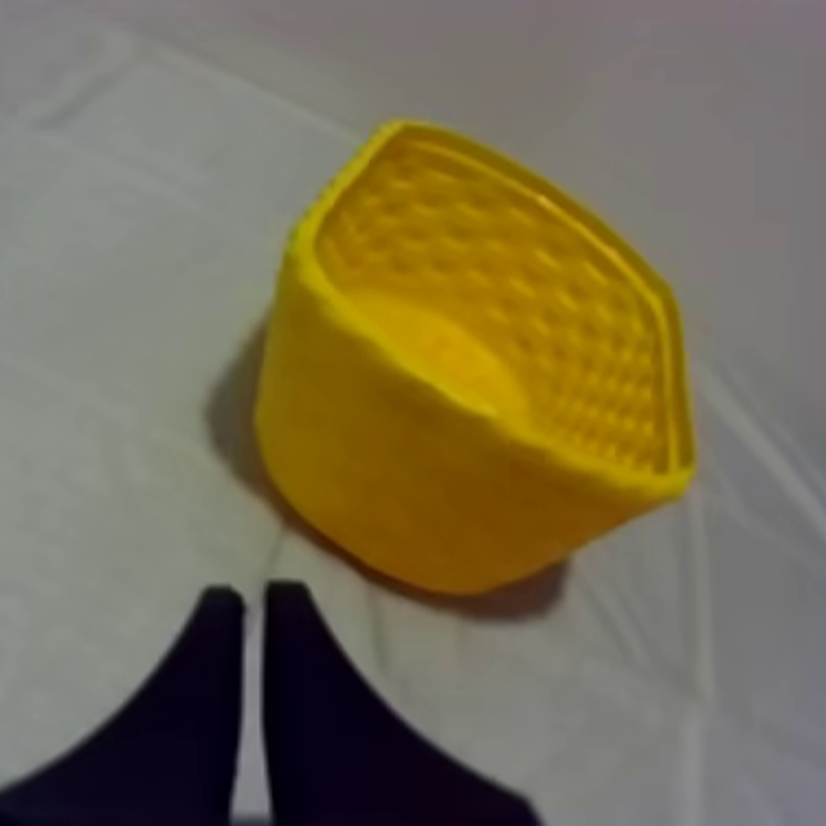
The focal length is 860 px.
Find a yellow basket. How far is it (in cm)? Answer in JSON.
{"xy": [475, 433], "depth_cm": 27.0}
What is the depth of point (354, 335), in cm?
27.2
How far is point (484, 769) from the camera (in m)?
0.302
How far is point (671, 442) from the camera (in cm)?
33.1
